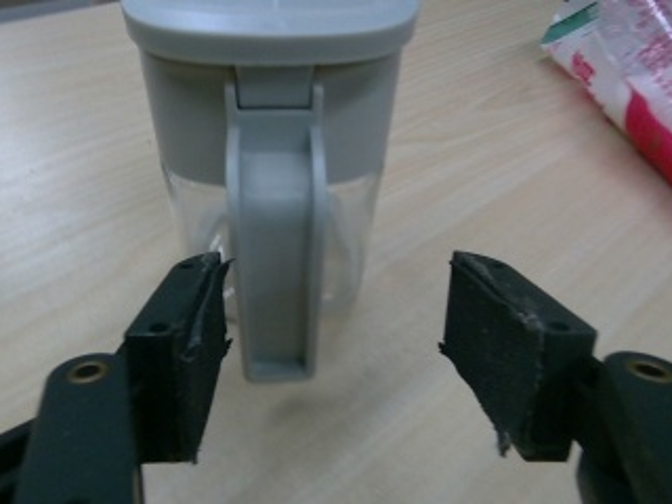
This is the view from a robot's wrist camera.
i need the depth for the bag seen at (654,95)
Close to 26.0 centimetres.
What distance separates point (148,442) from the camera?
I'd estimate 7.2 centimetres.
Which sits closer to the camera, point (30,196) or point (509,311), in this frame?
Point (509,311) is closer.
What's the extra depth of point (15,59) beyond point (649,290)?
It's 10.4 centimetres farther away.
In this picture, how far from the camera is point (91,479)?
About 4.7 centimetres from the camera.
